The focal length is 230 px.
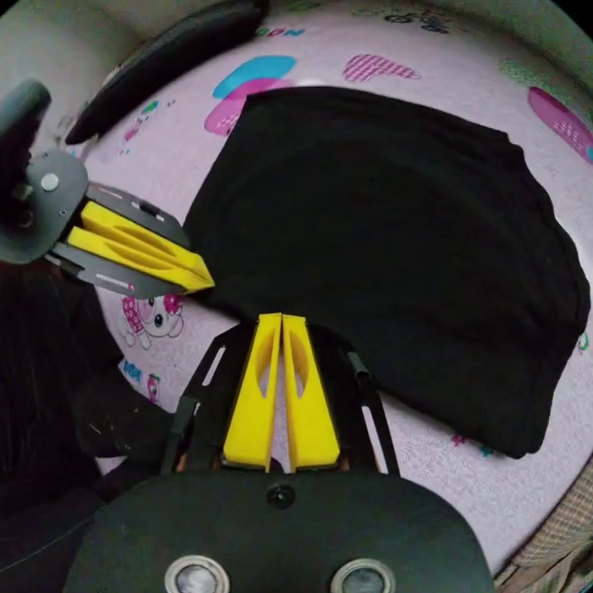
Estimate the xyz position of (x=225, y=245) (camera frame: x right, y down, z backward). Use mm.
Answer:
(-64, -46, -201)

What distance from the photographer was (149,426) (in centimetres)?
13.9

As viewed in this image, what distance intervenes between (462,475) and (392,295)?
0.160 metres

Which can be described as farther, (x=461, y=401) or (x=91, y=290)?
(x=91, y=290)

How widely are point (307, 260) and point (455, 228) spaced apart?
0.387ft

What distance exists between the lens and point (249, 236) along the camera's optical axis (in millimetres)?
195

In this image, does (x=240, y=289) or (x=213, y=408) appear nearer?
(x=213, y=408)

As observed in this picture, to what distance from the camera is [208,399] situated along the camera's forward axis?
0.228 feet

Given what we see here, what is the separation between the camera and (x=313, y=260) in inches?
6.98

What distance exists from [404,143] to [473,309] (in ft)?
0.480

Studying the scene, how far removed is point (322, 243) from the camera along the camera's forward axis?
177 millimetres

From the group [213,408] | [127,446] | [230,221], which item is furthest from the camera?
[230,221]

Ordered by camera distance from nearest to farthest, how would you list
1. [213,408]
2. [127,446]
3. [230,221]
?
[213,408]
[127,446]
[230,221]

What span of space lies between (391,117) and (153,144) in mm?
364

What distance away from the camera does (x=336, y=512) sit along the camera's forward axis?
0.037m

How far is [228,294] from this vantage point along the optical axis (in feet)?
0.634

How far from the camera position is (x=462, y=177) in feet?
0.497

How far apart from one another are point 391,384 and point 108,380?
0.282 metres

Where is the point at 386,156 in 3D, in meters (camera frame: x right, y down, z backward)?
(0.077, -0.118, -0.170)

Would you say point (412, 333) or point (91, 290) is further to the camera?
point (91, 290)

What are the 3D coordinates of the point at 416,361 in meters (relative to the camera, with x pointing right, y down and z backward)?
(0.085, 0.044, -0.147)

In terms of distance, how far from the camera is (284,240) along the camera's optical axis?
186 millimetres
